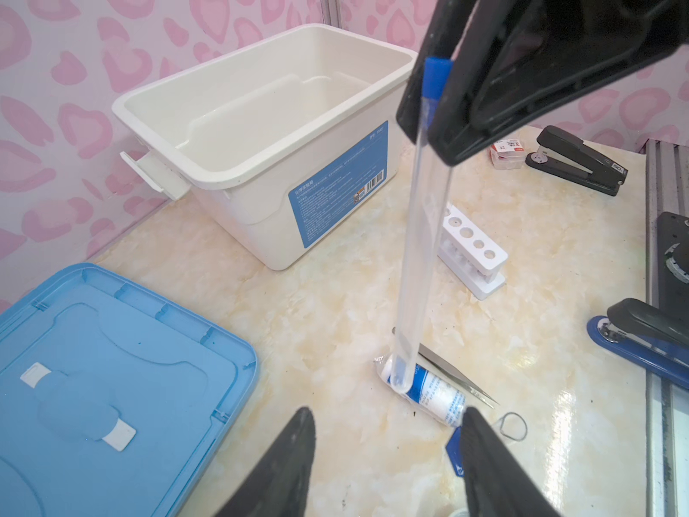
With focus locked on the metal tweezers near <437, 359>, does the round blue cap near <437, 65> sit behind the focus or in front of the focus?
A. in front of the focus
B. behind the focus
A
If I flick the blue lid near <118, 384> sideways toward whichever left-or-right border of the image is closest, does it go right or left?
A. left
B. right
A
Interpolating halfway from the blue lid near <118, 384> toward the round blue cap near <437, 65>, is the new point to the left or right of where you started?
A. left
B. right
B
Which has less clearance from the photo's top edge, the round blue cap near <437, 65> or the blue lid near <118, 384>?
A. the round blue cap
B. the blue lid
A
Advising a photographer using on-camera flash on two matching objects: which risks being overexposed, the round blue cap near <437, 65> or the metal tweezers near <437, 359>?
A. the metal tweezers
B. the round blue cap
B
